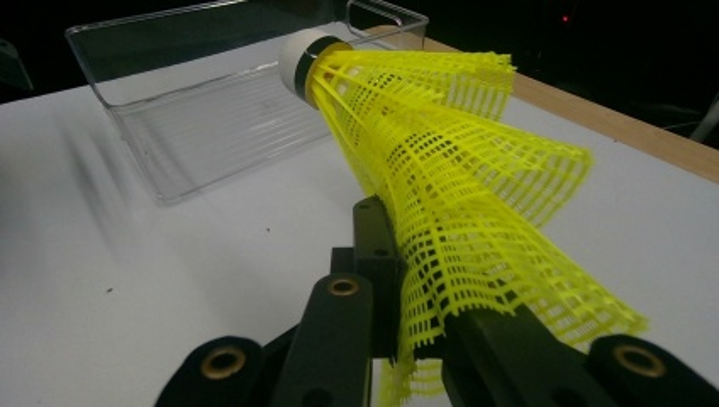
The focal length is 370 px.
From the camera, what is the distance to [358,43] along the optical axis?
0.277 metres

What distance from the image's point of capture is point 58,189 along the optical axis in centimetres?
27.0

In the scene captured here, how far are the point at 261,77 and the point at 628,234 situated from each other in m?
0.265

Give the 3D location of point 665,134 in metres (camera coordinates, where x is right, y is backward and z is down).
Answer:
(0.297, -0.355, -0.066)

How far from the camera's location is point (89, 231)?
0.240 m

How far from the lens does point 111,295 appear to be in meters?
0.205

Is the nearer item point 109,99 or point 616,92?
point 109,99

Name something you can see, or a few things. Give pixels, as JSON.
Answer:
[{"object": "mesh skirt", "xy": [473, 221]}]

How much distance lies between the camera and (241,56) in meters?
0.417

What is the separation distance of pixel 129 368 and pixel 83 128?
0.251 metres

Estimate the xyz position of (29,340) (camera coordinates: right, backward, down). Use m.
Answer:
(-0.167, -0.186, 0.069)

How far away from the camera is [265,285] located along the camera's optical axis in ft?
0.696

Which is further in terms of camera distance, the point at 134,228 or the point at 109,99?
the point at 109,99

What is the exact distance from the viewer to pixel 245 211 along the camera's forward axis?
255mm

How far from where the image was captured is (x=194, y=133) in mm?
242

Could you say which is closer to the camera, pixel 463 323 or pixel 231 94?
pixel 463 323

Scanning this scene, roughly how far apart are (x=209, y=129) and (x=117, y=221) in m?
0.087

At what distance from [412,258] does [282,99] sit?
21.9cm
